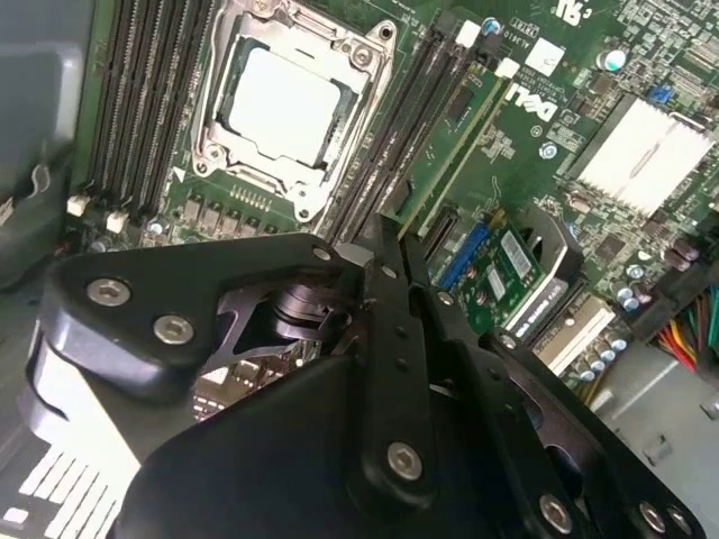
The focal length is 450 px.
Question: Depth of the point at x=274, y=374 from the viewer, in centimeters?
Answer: Depth: 27.4 cm.

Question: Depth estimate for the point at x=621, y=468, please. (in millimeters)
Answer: I'd say 90 mm.

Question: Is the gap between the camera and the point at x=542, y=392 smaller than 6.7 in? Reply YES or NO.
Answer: YES

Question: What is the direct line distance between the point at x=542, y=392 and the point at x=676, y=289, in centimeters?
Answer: Estimated: 17.1 cm.

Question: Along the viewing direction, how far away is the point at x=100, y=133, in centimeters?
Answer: Estimated at 21.4 cm.

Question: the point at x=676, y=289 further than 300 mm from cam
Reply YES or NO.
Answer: NO

